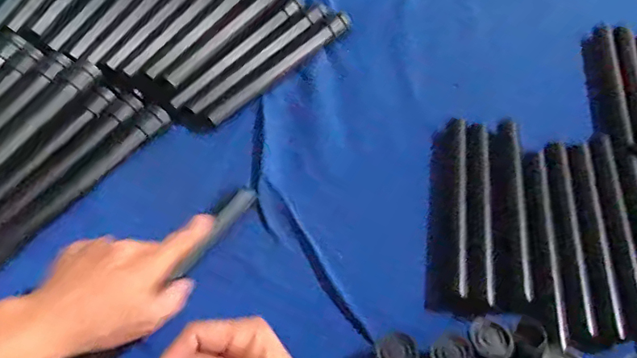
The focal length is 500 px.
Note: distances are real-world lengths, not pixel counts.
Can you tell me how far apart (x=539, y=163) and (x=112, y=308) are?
0.436 m

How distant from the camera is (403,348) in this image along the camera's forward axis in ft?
1.345

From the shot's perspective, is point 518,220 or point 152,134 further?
point 152,134

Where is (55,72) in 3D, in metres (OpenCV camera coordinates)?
(-0.301, -0.121, 0.569)

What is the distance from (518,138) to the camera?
1.830 ft

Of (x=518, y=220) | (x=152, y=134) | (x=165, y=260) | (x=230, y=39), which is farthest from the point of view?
(x=230, y=39)

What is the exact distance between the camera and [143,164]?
54.6 centimetres

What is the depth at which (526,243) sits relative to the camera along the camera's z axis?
482 mm

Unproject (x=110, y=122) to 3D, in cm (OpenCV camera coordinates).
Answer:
(-23.5, -6.3, 56.1)

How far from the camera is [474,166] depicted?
0.533 meters

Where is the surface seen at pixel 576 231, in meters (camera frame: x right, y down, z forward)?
(0.254, 0.052, 0.492)

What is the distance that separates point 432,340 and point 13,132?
1.538 ft

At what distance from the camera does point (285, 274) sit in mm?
480

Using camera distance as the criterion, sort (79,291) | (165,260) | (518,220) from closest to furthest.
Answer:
(79,291)
(165,260)
(518,220)

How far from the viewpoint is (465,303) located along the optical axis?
0.439m

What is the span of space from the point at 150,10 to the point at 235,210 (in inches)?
12.44

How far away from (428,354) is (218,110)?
1.160ft

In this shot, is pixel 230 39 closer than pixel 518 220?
No

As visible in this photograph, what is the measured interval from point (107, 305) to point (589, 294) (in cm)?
41.7

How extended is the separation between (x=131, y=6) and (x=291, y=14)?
20.9cm

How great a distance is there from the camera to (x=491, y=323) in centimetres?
42.2

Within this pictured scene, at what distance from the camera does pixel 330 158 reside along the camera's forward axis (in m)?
0.552

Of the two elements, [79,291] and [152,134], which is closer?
[79,291]
